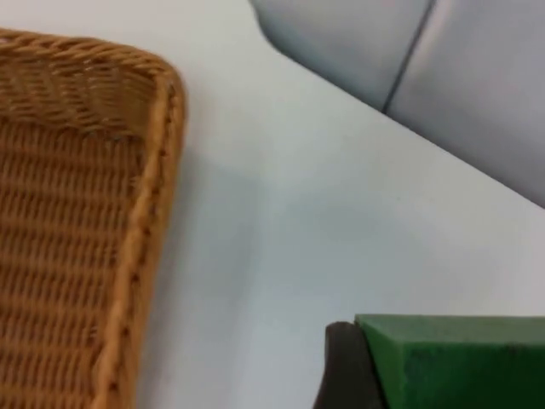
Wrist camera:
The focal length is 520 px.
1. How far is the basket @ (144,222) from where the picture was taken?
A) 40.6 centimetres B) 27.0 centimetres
B
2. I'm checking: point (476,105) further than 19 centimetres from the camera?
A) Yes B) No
A
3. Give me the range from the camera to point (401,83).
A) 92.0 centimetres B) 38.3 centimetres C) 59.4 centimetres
B
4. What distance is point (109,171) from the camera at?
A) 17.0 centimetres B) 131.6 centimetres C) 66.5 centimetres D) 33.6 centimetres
D
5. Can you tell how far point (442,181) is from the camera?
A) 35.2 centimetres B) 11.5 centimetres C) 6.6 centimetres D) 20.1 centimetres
A
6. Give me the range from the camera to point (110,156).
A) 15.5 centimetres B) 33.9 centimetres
B
